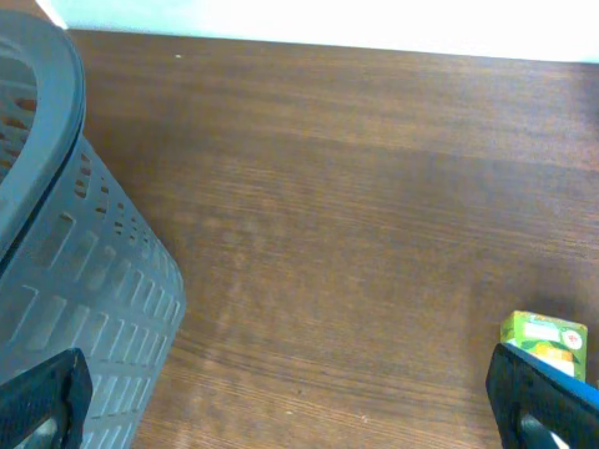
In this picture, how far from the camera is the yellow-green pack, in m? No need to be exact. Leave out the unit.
0.32
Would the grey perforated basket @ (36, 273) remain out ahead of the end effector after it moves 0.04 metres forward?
yes
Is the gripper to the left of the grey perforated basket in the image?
no
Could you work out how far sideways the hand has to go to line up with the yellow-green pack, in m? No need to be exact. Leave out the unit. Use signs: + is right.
+0.21
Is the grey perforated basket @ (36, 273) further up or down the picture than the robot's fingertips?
up
